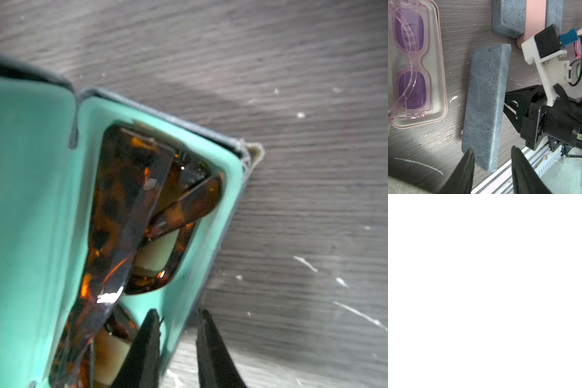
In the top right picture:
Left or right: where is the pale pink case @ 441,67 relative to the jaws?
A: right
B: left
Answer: B
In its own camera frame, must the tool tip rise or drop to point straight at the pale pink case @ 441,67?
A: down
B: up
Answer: B
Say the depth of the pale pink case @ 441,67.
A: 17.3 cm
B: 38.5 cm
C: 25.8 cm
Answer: A
